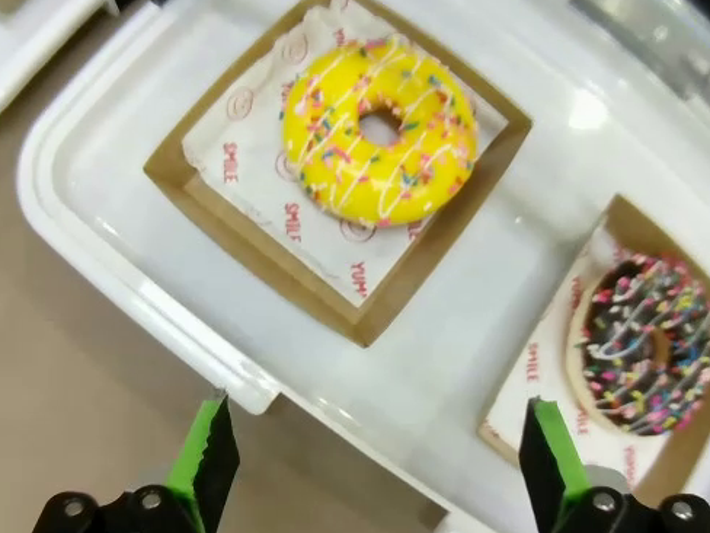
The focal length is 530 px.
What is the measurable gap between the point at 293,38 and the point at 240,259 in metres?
0.115

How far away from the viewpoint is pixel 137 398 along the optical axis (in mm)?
238

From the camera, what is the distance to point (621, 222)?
0.250 m

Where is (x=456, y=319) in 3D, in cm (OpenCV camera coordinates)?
(5.0, 2.6, 25.8)

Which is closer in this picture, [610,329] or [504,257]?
[610,329]

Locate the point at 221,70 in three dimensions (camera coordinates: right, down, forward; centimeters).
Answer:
(-7.1, -10.4, 26.1)

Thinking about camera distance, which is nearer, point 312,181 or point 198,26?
point 312,181

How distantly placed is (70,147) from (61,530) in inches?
8.00

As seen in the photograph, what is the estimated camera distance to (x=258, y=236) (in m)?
0.247

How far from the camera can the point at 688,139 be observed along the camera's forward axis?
29.7 cm

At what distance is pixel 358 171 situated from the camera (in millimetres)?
227

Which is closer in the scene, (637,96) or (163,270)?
(163,270)

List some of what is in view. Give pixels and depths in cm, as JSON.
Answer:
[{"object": "yellow sprinkled donut", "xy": [380, 131], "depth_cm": 25.4}]

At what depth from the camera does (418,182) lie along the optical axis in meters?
0.230

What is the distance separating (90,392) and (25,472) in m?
0.062

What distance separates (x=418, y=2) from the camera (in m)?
0.286

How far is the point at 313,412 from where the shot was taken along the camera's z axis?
22.5cm

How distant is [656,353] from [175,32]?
29.8cm
